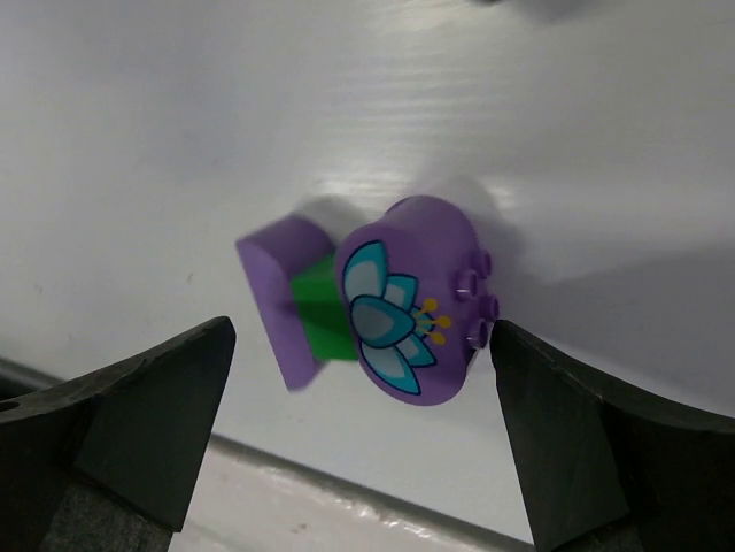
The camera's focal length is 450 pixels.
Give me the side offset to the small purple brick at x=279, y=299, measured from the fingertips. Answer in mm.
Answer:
29 mm to the left
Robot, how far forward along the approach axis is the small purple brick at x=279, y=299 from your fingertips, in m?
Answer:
0.012 m
